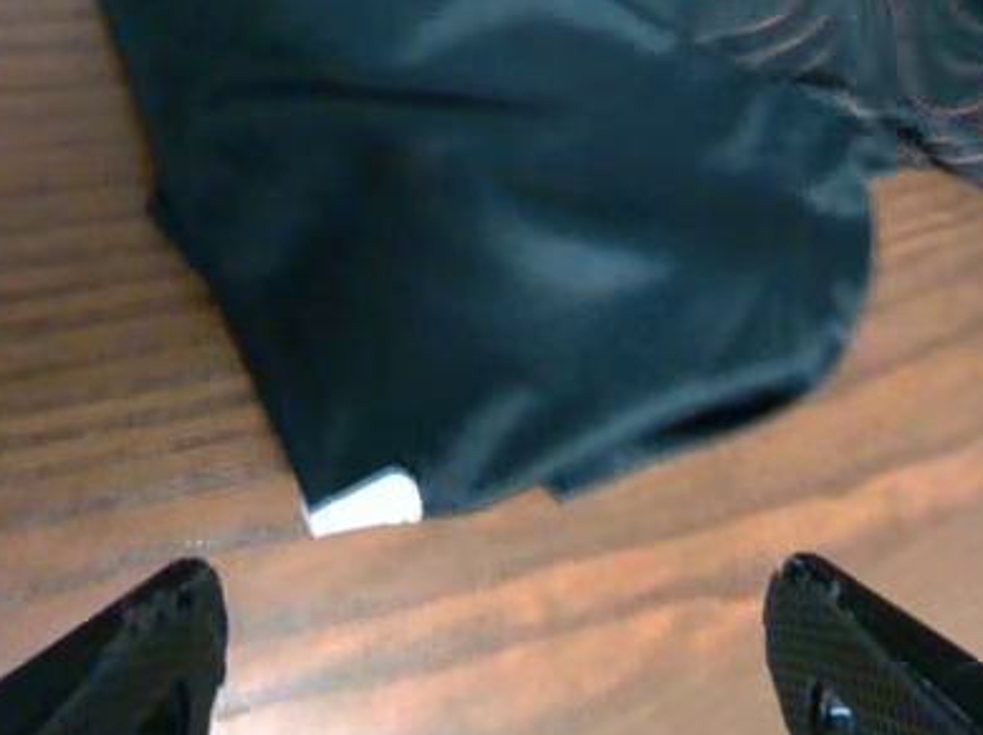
wrist image vertical delta from the gripper axis to the black shirt near [519, 233] ... Up: 6 mm.
the black shirt near [519, 233] lateral offset from jaws ... Right: 5 mm.
jaw tips to the black shirt near [519, 233] forward along the gripper's pointing direction ... 104 mm.
